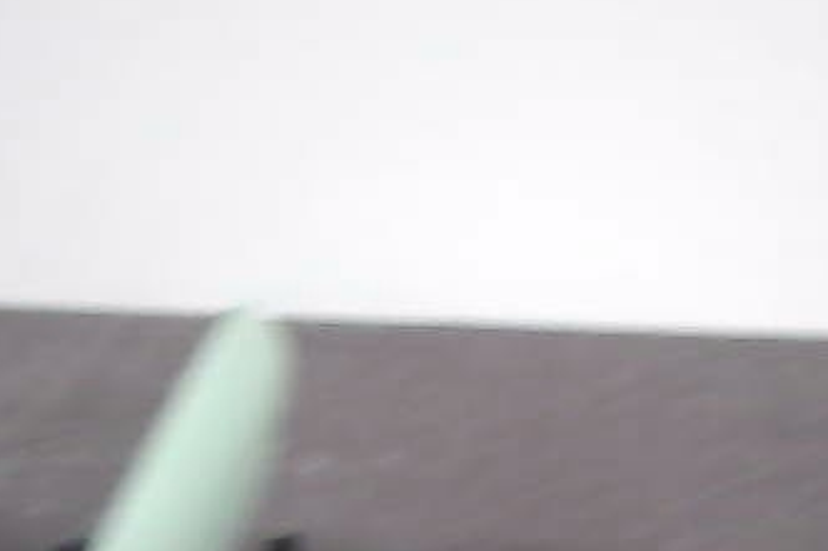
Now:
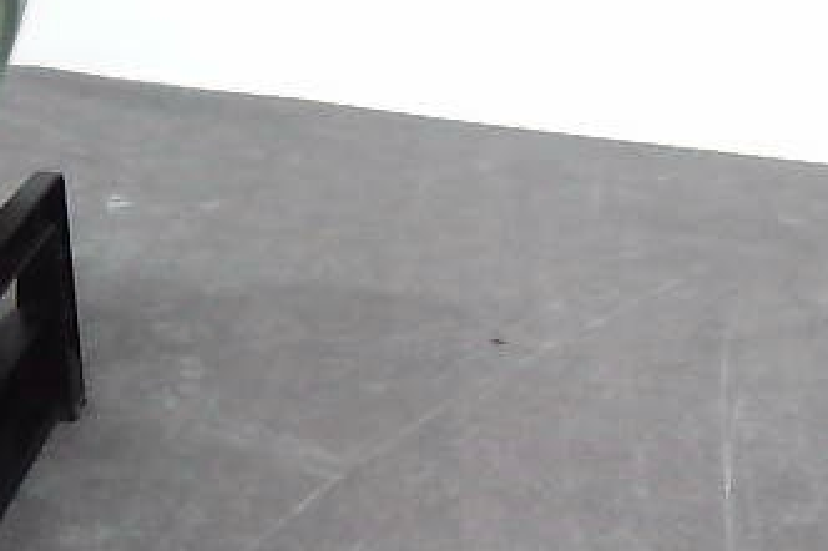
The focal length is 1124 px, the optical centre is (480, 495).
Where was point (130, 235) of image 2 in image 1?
[322, 502]
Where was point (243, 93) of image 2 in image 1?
[405, 321]
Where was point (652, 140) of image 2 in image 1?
[768, 333]
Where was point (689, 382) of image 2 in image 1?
out of view
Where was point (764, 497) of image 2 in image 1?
out of view
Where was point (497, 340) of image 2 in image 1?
out of view
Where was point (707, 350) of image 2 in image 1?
out of view
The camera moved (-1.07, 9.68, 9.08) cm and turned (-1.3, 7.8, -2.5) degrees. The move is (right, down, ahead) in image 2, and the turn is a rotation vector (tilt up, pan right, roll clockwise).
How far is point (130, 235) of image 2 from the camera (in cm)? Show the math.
Match in image 1: (322, 502)
Lens distortion: small
Corrected for the turn = (322, 502) rotated by (1.3, -7.8, 2.5) degrees = (162, 466)
Disparity in y = 466 - 235 = 231 px
Pixels from centre = 466 - 495 = -29 px
Depth = (focal length * move down - pixels from centre * move ahead) / disparity = (1124 * 9.68 - (-29) * 9.08) / 231 = (10880.32 - (-263.32)) / 231 = 11143.64 / 231 = 48.2 cm
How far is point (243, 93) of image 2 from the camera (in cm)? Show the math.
Match in image 1: (405, 321)
Lens distortion: small
Corrected for the turn = (405, 321) rotated by (1.3, -7.8, 2.5) degrees = (257, 285)
Disparity in y = 285 - 93 = 192 px
Pixels from centre = 285 - 495 = -210 px
Depth = (focal length * move down - pixels from centre * move ahead) / disparity = (1124 * 9.68 - (-210) * 9.08) / 192 = (10880.32 - (-1906.8)) / 192 = 12787.12 / 192 = 66.6 cm
